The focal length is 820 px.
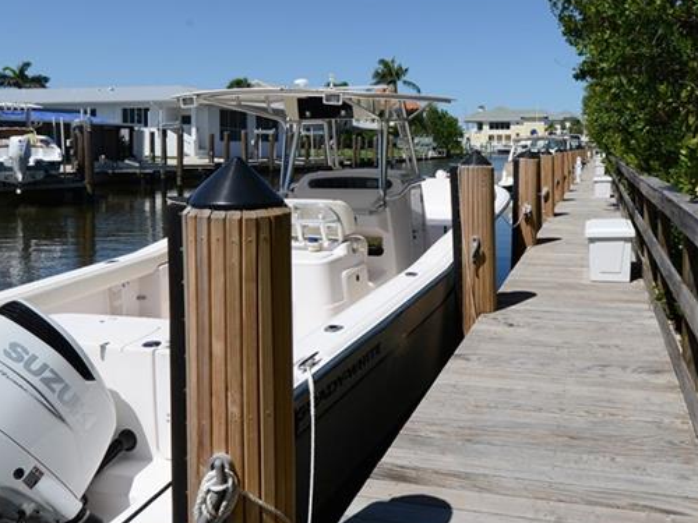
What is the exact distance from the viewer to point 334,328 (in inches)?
194

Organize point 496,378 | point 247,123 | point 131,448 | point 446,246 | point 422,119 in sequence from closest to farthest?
point 131,448
point 496,378
point 446,246
point 422,119
point 247,123

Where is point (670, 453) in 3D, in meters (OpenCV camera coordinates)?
(1.44, 0.86, 3.75)

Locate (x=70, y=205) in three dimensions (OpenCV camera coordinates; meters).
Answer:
(-9.71, -1.98, 28.70)

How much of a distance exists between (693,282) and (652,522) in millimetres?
1536

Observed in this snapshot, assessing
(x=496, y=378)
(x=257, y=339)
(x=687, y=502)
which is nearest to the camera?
(x=257, y=339)

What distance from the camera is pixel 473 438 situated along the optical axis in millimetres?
3975

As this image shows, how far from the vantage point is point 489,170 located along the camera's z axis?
20.2ft

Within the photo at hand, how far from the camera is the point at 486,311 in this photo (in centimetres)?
637

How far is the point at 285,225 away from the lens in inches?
89.1

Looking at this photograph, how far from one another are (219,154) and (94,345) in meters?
44.9

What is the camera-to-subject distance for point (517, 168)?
1104cm

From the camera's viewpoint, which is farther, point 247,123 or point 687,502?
point 247,123

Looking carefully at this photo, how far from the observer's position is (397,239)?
7.94m

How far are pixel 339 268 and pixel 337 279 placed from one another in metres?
0.09

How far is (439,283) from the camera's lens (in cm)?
645

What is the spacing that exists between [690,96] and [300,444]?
10.4ft

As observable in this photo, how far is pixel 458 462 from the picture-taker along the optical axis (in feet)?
12.1

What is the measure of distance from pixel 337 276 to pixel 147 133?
44.7 meters

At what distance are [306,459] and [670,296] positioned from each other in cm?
311

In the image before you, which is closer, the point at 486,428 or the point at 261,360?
the point at 261,360

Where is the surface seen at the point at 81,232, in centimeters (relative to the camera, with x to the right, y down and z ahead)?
(-714, -81, 2202)

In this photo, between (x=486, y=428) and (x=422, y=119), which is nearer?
(x=486, y=428)
